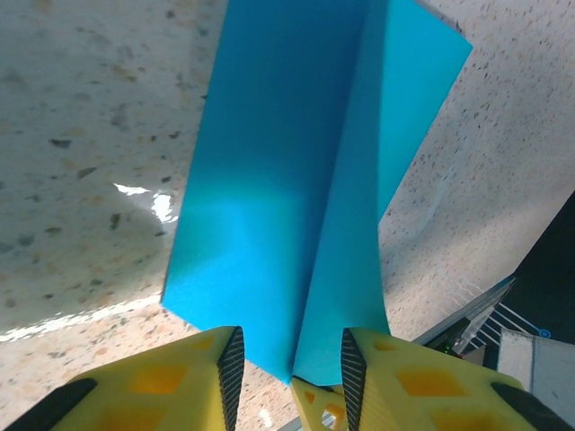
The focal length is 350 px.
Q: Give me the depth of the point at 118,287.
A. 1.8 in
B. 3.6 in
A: B
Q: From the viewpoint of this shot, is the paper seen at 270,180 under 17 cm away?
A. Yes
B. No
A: A
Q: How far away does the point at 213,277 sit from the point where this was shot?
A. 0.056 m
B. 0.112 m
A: B
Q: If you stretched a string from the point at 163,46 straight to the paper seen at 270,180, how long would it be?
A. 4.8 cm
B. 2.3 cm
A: A
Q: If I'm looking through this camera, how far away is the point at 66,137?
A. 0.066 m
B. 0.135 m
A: A
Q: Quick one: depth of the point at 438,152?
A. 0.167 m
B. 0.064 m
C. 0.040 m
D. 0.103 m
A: A
